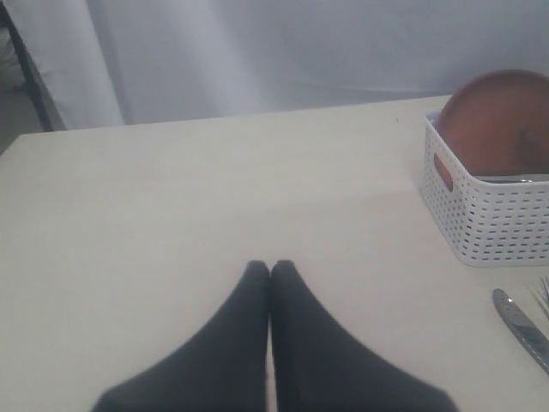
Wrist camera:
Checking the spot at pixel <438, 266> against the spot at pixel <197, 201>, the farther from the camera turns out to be the spot at pixel <197, 201>.
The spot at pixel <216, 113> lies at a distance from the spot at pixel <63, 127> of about 10.7in.
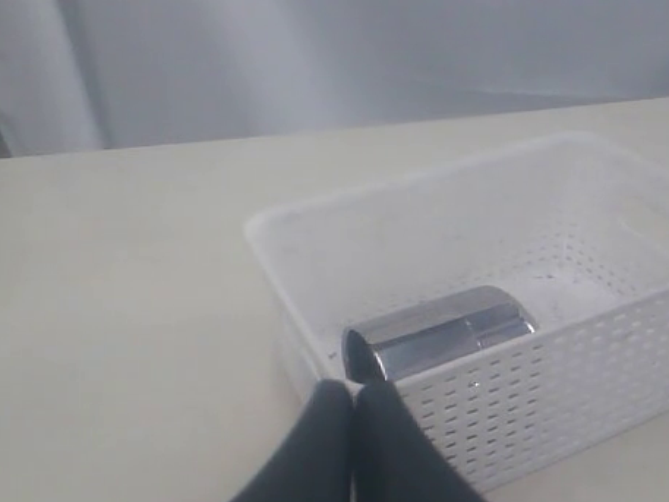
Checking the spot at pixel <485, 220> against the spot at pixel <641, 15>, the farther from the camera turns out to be the spot at pixel <641, 15>.
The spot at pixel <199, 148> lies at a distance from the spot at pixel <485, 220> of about 12.8in.
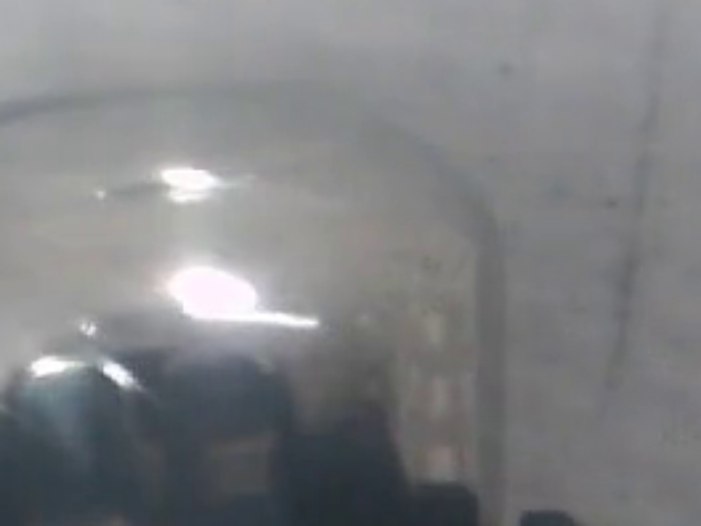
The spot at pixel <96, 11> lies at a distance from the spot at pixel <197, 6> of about 0.5in.
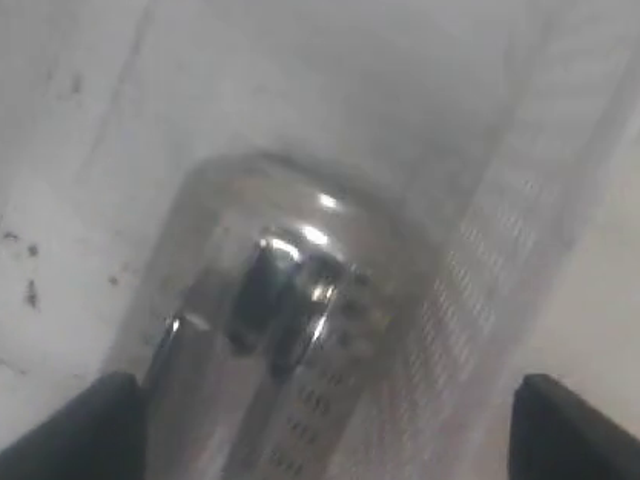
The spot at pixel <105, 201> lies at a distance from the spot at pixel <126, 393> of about 6.3in.
